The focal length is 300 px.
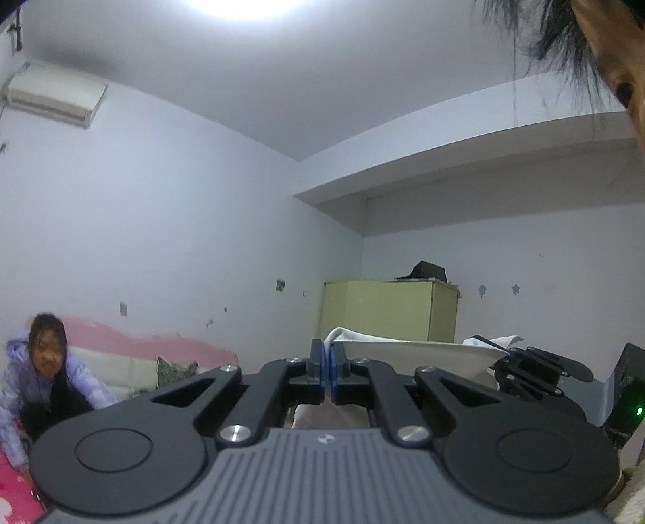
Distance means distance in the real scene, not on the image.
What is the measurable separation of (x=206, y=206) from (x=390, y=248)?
1661 millimetres

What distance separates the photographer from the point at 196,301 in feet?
6.28

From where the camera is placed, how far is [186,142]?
6.172 ft

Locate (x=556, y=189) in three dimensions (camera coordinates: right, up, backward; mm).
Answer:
(1658, 658, -1642)

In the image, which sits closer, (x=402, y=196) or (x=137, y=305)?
(x=137, y=305)

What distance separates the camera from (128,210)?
161.5 centimetres

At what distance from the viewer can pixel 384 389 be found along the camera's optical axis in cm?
8.2

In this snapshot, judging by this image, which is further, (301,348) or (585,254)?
(301,348)

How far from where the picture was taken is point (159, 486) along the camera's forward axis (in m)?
0.04

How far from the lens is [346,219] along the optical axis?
9.504 ft

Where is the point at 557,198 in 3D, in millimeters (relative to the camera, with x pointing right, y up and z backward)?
(1648, 587, -1632)

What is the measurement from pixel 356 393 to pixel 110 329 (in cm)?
196.1

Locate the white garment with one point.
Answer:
(415, 350)

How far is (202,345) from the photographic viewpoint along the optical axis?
1.90 m

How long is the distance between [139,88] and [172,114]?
0.35 meters

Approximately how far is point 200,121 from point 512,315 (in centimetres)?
268.6

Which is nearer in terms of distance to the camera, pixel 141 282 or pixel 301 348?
pixel 141 282

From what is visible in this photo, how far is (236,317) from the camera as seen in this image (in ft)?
6.91
